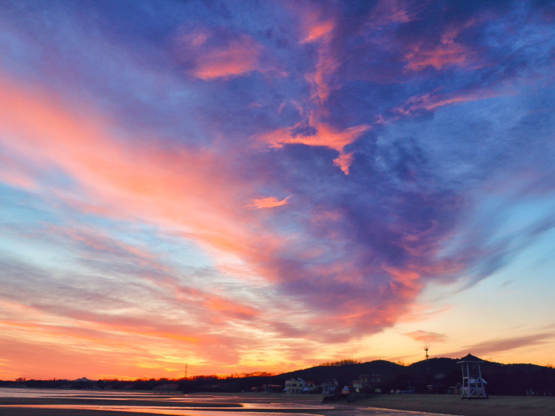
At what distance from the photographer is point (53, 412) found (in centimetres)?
3400

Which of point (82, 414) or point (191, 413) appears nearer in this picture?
point (82, 414)

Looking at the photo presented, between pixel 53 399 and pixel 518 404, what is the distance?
238 ft

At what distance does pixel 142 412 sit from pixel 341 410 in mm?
25818

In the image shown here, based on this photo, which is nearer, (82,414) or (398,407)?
(82,414)

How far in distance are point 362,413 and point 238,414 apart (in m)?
14.6

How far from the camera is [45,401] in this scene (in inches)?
2177

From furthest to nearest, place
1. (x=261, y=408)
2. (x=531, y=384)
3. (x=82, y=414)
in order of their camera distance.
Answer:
(x=531, y=384)
(x=261, y=408)
(x=82, y=414)

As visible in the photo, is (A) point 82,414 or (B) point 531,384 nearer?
(A) point 82,414

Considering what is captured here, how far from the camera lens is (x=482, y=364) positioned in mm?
59425

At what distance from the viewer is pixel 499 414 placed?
36.2 meters

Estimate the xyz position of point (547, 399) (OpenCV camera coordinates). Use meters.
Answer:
(35.51, 25.15, 46.56)

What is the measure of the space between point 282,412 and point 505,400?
109 ft

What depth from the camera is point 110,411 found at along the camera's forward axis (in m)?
38.6

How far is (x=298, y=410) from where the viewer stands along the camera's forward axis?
47363mm

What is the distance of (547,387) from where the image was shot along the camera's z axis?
2668 inches

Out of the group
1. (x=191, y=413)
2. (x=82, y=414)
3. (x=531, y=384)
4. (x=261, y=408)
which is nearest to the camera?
(x=82, y=414)

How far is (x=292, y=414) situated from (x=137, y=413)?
16596 millimetres

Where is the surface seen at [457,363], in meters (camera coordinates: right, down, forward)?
(27.66, 23.91, 54.50)

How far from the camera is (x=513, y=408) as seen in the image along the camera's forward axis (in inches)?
1539

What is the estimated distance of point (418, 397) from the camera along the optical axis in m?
68.0

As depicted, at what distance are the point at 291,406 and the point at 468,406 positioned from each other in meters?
25.3

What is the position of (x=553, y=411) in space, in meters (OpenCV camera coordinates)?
(26.79, 19.74, 34.43)
